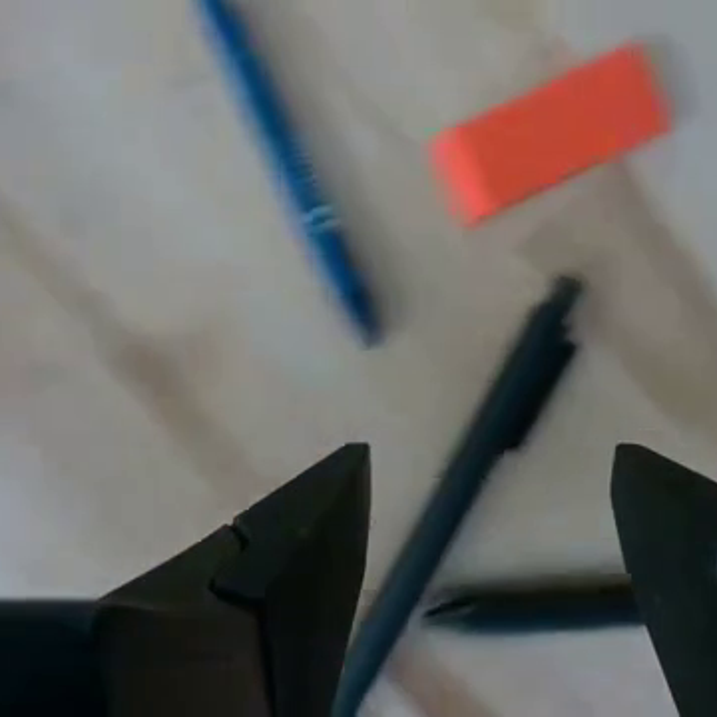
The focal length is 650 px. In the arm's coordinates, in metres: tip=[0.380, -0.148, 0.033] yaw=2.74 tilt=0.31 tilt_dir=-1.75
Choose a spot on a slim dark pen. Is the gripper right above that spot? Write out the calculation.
Slim dark pen: pixel (471, 469)
Spot straight below the gripper: (501, 437)
Error right in the picture ≈ -0.007 m
Error up in the picture ≈ -0.007 m
Picture right, in the arm's axes = (cos(yaw), sin(yaw)) = (cos(2.74), sin(2.74)) = (-0.920, 0.391)
Picture up, in the arm's axes = (-sin(yaw), cos(yaw)) = (-0.391, -0.920)
Move = error right * picture right + error up * picture up = -0.007 * (-0.920, 0.391) + (-0.007) * (-0.391, -0.920) = (0.009, 0.004) m
Goal = tip + move = (0.380, -0.148) + (0.009, 0.004) = (0.389, -0.144) m
Distance to move = sqrt(0.009^2 + 0.004^2) = 0.010 m
Lined up (within 0.02 m)? 0.010 < 0.02, so yes
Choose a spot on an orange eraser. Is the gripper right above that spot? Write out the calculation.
Orange eraser: pixel (554, 132)
Spot straight below the gripper: (501, 437)
Error right in the picture ≈ 0.013 m
Error up in the picture ≈ 0.070 m
Picture right, in the arm's axes = (cos(yaw), sin(yaw)) = (cos(2.74), sin(2.74)) = (-0.920, 0.391)
Picture up, in the arm's axes = (-sin(yaw), cos(yaw)) = (-0.391, -0.920)
Move = error right * picture right + error up * picture up = 0.013 * (-0.920, 0.391) + 0.070 * (-0.391, -0.920) = (-0.039, -0.059) m
Goal = tip + move = (0.380, -0.148) + (-0.039, -0.059) = (0.341, -0.207) m
Distance to move = sqrt((-0.039)^2 + (-0.059)^2) = 0.071 m
Lined up (within 0.02 m)? 0.071 >= 0.02, so no
